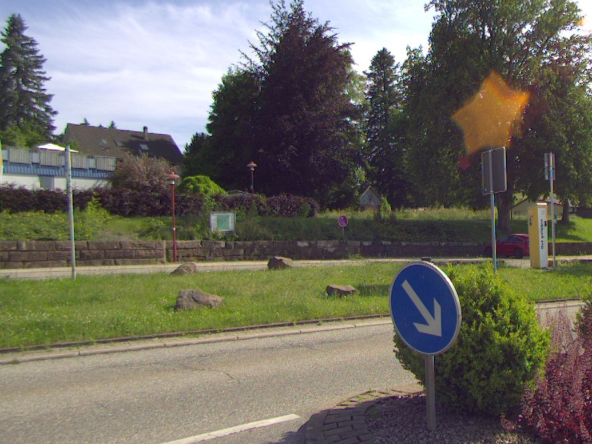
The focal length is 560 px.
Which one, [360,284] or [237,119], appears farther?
[237,119]

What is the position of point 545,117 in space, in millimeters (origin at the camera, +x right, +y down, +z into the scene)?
(16400, -6656, 34983)

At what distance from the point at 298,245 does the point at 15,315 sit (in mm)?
19963

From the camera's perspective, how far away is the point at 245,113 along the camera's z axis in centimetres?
6810

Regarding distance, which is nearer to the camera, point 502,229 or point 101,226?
point 101,226

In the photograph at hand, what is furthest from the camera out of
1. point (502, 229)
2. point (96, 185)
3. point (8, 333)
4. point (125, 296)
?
point (502, 229)

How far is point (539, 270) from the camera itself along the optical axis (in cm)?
1439

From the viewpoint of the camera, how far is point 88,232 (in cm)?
2275

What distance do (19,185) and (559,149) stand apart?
107 feet

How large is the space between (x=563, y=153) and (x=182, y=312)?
33845 millimetres

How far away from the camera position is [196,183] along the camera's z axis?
140 feet

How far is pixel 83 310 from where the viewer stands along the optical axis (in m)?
9.54

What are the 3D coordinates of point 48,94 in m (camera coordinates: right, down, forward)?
(-31.30, -15.85, 79.92)

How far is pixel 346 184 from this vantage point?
74488 millimetres

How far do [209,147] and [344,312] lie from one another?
59.4 meters

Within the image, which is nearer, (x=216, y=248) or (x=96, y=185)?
(x=216, y=248)

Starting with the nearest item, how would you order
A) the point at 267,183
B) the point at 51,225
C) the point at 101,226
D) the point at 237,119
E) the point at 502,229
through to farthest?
1. the point at 51,225
2. the point at 101,226
3. the point at 502,229
4. the point at 267,183
5. the point at 237,119

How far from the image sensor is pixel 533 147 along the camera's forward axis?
39156 millimetres

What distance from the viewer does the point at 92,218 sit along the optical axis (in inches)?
986

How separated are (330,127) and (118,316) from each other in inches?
2305

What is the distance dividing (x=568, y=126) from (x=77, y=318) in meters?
37.7

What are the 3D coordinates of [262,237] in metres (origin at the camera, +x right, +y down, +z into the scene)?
(-1.54, 0.70, 28.14)

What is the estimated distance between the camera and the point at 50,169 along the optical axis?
42.7 meters
